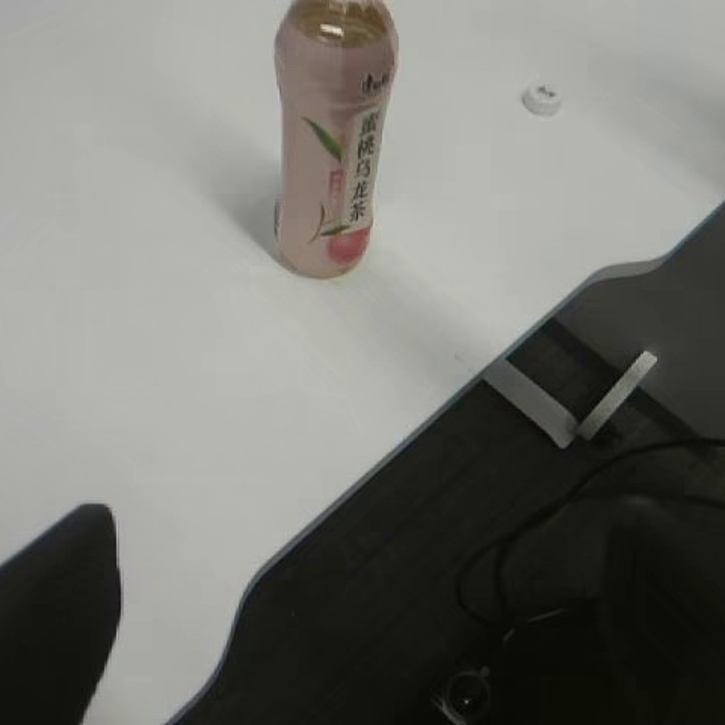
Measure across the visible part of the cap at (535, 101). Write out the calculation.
Actual size ≈ 2.5 cm
Opposite edges: (521, 101), (561, 101)
Size in the image = 561 - 521 = 40 px
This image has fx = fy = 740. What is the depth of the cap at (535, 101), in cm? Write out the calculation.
Distance from the camera = focal length * actual size / size in the image = 740 * 2.5 / 40 = 46.2 cm
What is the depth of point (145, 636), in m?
0.287
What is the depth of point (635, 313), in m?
1.017
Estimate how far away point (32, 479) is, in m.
0.315
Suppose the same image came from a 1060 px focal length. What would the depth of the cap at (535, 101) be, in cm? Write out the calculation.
Distance from the camera = focal length * actual size / size in the image = 1060 * 2.5 / 40 = 66.2 cm
